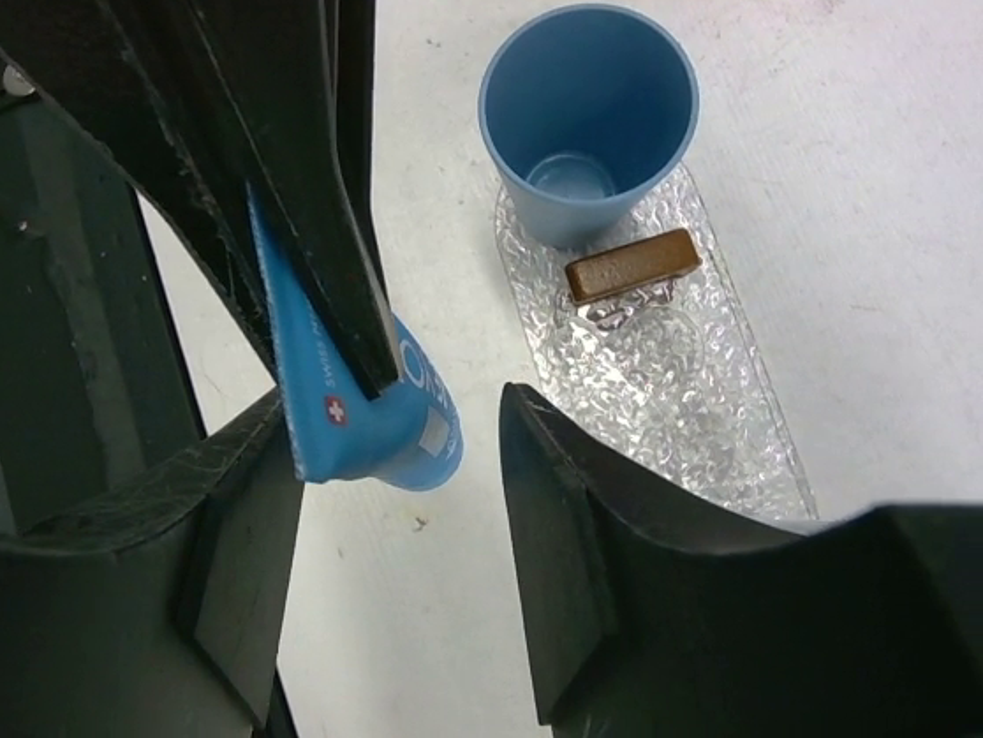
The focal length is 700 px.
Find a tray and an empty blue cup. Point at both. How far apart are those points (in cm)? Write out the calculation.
Tray: at (702, 386), depth ≈ 37.6 cm
Empty blue cup: at (587, 124), depth ≈ 36.7 cm
Gap across the image ≈ 15.4 cm
Depth gap = 37.6 − 36.7 = 0.9 cm
Total distance = √(gap across the image² + depth gap²) = √(15.4² + 0.9²) = 15.4 cm
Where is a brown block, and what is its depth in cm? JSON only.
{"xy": [631, 266], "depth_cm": 31.7}
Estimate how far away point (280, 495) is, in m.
0.12
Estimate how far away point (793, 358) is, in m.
0.37
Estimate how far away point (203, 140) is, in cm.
7.9
